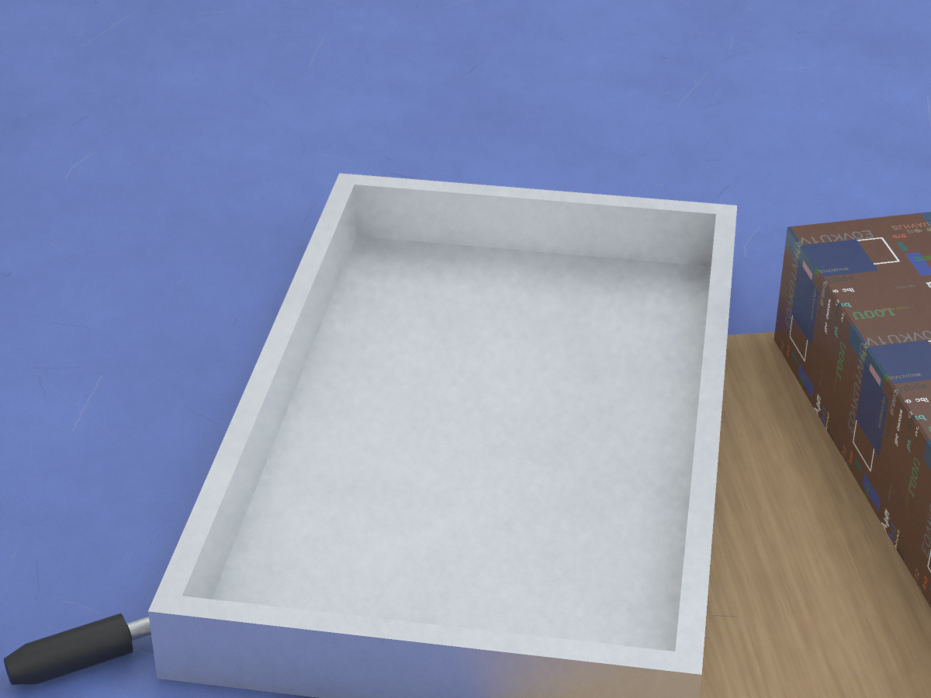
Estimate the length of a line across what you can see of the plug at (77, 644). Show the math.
Actual size ≈ 1.2 cm
Endpoints: (72, 628), (85, 667)
Apparent size = √((85 − 72)² + (667 − 628)²) = 41 px
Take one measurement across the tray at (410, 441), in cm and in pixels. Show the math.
Actual size ≈ 15.9 cm
Endpoints: (228, 427), (717, 466)
Apparent size = √((717 − 228)² + (466 − 427)²) = 491 px
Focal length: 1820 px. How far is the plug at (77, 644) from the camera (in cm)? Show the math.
Distance = focal length × actual size ÷ apparent size = 1820 × 1.2 ÷ 41 = 53.3 cm
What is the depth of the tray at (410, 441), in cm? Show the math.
Distance = focal length × actual size ÷ apparent size = 1820 × 15.9 ÷ 491 = 58.9 cm
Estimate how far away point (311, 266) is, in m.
0.674
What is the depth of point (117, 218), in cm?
75.7
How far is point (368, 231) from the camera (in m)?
0.735
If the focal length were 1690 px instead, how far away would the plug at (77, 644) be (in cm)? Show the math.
Distance = focal length × actual size ÷ apparent size = 1690 × 1.2 ÷ 41 = 49.5 cm
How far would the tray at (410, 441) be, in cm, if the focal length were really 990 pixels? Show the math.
Distance = focal length × actual size ÷ apparent size = 990 × 15.9 ÷ 491 = 32.1 cm
